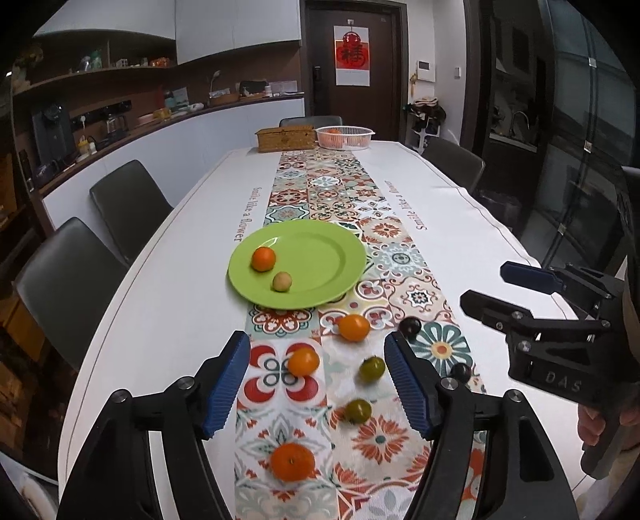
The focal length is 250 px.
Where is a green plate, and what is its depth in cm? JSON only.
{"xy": [323, 257], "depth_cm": 40.5}
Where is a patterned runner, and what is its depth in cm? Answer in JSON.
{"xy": [370, 466], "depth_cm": 17.8}
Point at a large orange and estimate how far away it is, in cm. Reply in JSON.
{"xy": [292, 463], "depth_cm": 16.3}
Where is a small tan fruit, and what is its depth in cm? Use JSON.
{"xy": [281, 284], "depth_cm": 34.0}
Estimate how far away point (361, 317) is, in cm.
28.7
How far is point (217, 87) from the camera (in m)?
1.602
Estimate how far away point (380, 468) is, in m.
0.175
